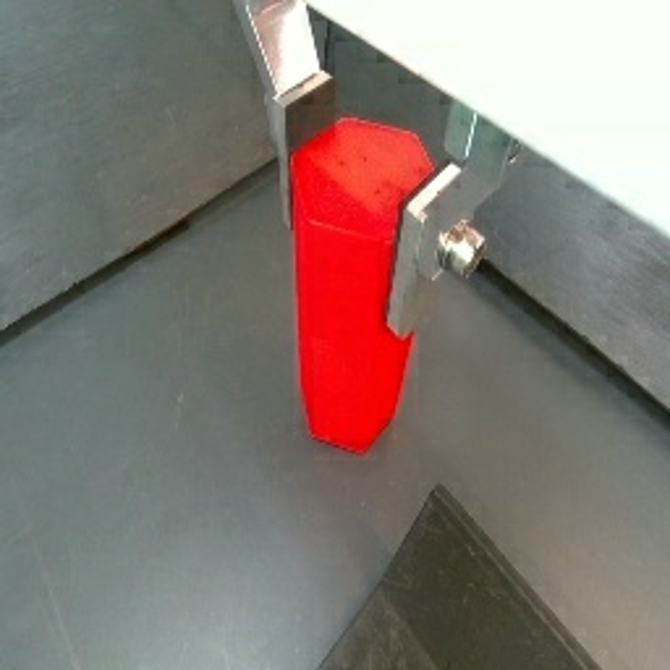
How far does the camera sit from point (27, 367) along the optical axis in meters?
0.221

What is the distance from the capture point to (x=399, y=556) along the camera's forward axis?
158mm

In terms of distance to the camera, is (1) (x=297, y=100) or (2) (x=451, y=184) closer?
(2) (x=451, y=184)

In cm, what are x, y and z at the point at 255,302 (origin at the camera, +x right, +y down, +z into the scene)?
(-4.3, -1.6, 24.4)

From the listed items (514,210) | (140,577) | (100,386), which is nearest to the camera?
(140,577)

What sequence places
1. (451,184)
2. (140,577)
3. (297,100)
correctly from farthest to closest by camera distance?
(140,577) > (297,100) > (451,184)

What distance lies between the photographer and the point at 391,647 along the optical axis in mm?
153

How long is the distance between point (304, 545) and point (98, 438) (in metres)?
0.110

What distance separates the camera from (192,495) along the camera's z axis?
0.615ft

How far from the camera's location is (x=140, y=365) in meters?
0.222

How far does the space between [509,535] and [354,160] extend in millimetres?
137

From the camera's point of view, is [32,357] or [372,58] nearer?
[32,357]

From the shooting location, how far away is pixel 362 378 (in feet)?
0.521

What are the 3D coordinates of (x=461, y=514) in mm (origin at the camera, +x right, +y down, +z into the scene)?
(49, 48, 147)

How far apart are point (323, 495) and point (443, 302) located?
115 millimetres

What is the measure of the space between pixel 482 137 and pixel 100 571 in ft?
0.616

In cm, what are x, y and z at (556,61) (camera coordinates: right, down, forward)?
(3.5, -3.2, 6.2)

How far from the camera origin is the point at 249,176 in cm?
30.0

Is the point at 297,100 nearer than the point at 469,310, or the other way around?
the point at 297,100

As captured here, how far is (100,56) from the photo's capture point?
0.795ft

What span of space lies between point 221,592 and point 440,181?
0.476ft

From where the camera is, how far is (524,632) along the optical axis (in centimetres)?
13.3

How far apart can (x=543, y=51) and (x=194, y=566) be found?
17.7 cm
